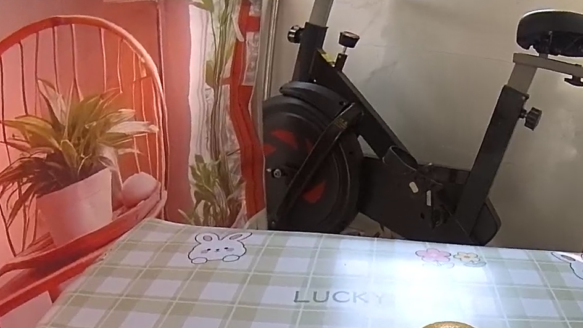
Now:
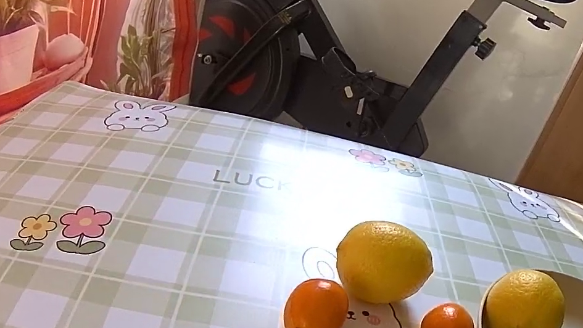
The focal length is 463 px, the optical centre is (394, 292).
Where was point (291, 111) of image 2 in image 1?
[366, 210]
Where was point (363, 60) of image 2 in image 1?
[422, 151]
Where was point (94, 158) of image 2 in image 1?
[184, 292]
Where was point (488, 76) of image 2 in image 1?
[548, 139]
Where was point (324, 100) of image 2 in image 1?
[395, 196]
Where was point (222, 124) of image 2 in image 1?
[296, 245]
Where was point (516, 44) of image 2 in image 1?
[565, 103]
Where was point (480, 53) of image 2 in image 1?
[529, 124]
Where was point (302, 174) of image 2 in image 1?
[374, 283]
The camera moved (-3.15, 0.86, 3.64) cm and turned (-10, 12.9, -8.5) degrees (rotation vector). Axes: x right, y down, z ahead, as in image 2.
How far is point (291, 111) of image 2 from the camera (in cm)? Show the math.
Same point in image 1: (366, 210)
Lens distortion: too large to triangulate
Depth ≈ 116.4 cm
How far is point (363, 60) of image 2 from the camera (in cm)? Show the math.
Same point in image 1: (422, 151)
Lens distortion: too large to triangulate
Depth ≈ 127.1 cm
